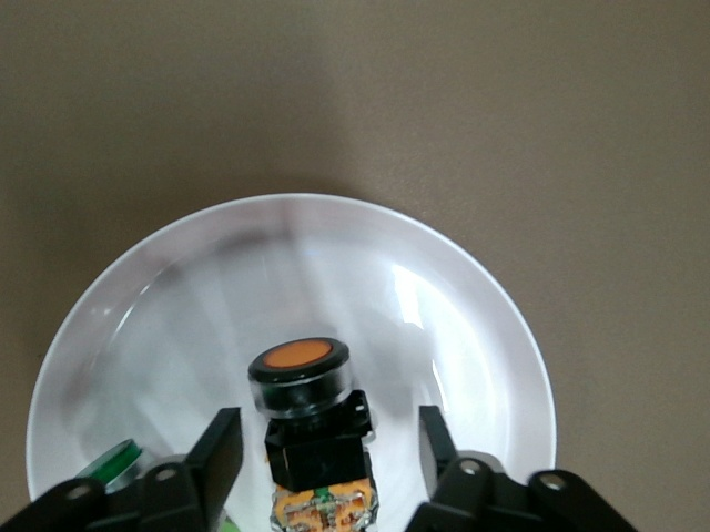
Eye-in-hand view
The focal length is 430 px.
Operator: Where in the image can you see a plate?
Robot: x=445, y=255
Operator: Is a small green-capped switch in the frame?
Robot: Yes.
Operator: What is the distance between the camera and point x=668, y=327 (inches)?
Robot: About 6.9 inches.
Operator: How far back from the lens is point x=137, y=401 (inches)?
Robot: About 6.3 inches.
